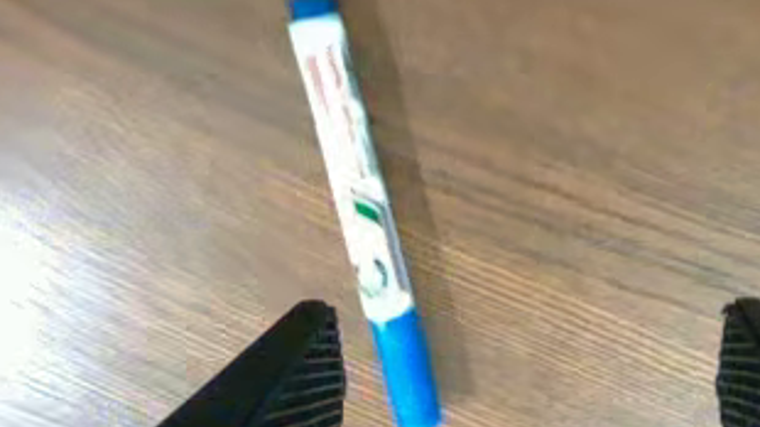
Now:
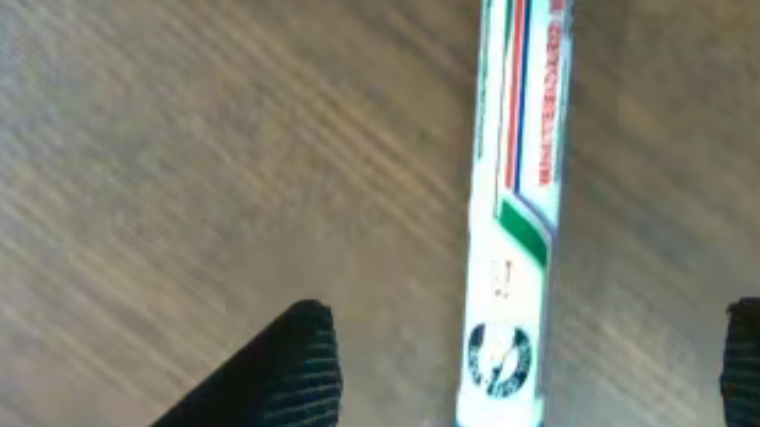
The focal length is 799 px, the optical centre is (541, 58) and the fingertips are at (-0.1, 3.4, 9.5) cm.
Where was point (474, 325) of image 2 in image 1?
[354, 264]
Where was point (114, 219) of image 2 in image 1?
[172, 258]
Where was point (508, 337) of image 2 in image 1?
[371, 265]
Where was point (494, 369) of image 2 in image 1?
[370, 284]
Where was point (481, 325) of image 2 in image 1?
[357, 263]
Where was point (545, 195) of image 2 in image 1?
[365, 184]
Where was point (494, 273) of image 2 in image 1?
[357, 234]
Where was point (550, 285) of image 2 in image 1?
[390, 231]
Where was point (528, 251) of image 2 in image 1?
[367, 216]
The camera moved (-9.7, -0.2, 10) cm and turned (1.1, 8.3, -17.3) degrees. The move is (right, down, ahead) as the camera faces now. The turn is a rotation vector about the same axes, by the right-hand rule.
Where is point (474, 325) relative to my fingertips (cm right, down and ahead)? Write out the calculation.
Match in image 1: (354, 264)
Lens distortion: small
Corrected for the turn = (354, 264) rotated by (-1.1, -8.3, 17.3) degrees = (168, 205)
Disparity in x = 168 - 474 = -306 px
Pixels from centre = 168 - 541 = -373 px
Depth = (focal length * move right - pixels from centre * move ahead) / disparity = (799 * (-9.7) - (-373) * 10) / (-306) = (-7750.3 - (-3730)) / (-306) = -4020.3 / (-306) = 13.1 cm
Right of the camera = (x - centre x) * depth / focal length = (474 - 541) * 13.1 / 799 = -1.1 cm
Down from the camera = (y - centre y) * depth / focal length = (325 - 58) * 13.1 / 799 = 4.4 cm
Offset = (right, down, depth) - fingertips = (-1.1, 4.4, 13.1) - (-0.1, 3.4, 9.5) = (-1.0, 1.0, 3.6) cm
If I closed now, would that point be between the fingertips? no
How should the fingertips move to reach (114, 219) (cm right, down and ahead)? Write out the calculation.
Match in image 1: (172, 258)
Lens distortion: small
Corrected for the turn = (172, 258) rotated by (-1.1, -8.3, 17.3) degrees = (-31, 144)
Disparity in x = -31 - 114 = -145 px
Pixels from centre = -31 - 541 = -572 px
Depth = (focal length * move right - pixels from centre * move ahead) / disparity = (799 * (-9.7) - (-572) * 10) / (-145) = (-7750.3 - (-5720)) / (-145) = -2030.3 / (-145) = 14.0 cm
Right of the camera = (x - centre x) * depth / focal length = (114 - 541) * 14.0 / 799 = -7.5 cm
Down from the camera = (y - centre y) * depth / focal length = (219 - 58) * 14.0 / 799 = 2.8 cm
Offset = (right, down, depth) - fingertips = (-7.5, 2.8, 14.0) - (-0.1, 3.4, 9.5) = (-7.4, -0.6, 4.5) cm
If I closed now, would that point be between the fingertips? no
